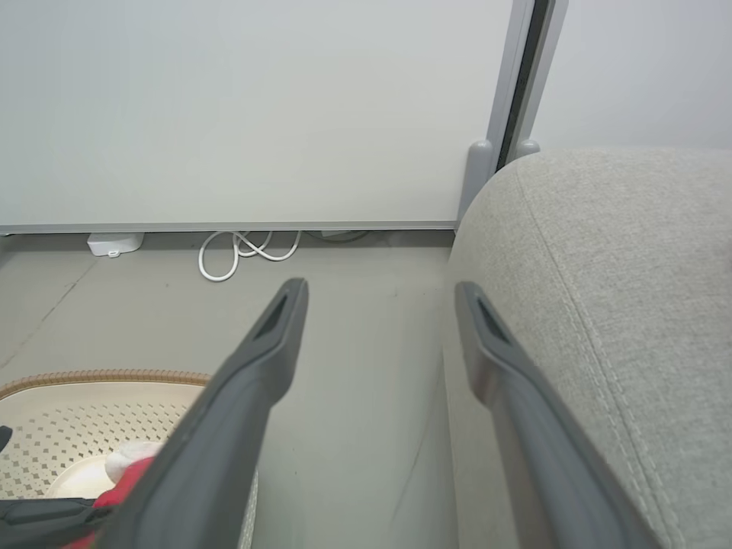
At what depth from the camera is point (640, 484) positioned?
5.39 inches

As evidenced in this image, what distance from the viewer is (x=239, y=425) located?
0.068m

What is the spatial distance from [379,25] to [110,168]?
0.496 metres

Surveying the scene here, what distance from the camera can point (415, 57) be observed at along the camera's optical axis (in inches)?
20.35

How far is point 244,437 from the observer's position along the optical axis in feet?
0.226

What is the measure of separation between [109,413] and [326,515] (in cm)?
26.4

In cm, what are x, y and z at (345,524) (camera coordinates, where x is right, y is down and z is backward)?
(-2.3, 28.1, -41.5)

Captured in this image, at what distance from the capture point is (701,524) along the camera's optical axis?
11.9cm

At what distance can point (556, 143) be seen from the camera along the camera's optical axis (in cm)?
60.3

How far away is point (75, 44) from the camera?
0.506 m

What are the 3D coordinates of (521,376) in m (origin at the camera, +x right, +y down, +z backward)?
(0.030, 0.019, -0.069)

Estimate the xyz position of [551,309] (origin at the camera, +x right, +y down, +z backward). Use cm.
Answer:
(11.0, 2.1, -21.4)

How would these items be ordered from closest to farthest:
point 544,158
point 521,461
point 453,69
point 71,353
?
1. point 521,461
2. point 544,158
3. point 453,69
4. point 71,353

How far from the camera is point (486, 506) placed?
0.235 metres

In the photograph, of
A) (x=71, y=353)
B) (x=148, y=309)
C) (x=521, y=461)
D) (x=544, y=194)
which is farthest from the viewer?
(x=148, y=309)

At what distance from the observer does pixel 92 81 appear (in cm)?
54.0

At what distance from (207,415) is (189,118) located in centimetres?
62.7

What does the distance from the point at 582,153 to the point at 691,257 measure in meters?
0.163

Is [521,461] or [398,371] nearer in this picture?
[521,461]

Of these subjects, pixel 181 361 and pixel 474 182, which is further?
pixel 474 182

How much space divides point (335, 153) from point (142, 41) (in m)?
0.303

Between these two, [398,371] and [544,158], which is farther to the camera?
[398,371]

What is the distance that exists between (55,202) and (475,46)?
0.760 metres
